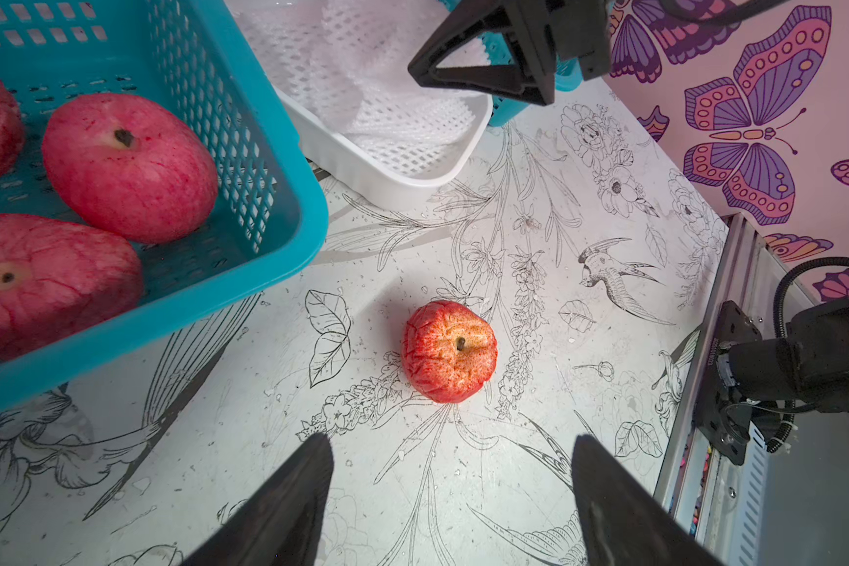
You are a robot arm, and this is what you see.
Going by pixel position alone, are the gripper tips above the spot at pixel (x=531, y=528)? yes
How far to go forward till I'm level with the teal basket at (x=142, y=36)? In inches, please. 8.6 inches
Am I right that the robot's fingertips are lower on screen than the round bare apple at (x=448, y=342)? yes
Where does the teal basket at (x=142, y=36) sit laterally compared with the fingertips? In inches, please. left by 8.8 inches
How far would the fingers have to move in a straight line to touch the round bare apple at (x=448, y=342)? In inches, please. 4.9 inches
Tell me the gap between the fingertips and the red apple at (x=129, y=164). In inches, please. 8.1 inches
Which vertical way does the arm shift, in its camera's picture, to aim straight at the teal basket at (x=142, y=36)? up
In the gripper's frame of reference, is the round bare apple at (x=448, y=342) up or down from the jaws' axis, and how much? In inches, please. down by 2.1 inches
